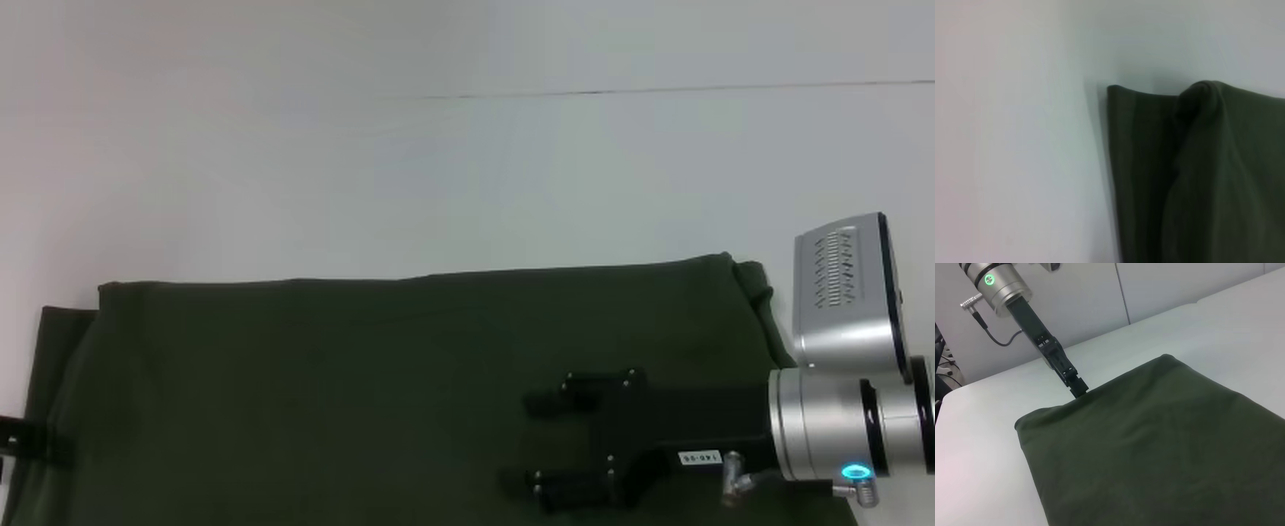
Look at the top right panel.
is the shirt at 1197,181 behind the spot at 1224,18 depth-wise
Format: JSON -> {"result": false}
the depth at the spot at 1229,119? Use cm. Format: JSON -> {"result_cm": 22.1}
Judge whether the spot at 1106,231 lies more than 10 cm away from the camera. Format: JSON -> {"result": true}
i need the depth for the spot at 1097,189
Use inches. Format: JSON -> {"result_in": 7.7}
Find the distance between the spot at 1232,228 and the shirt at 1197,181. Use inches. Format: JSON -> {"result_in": 1.5}
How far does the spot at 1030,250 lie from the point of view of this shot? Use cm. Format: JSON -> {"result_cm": 17.0}
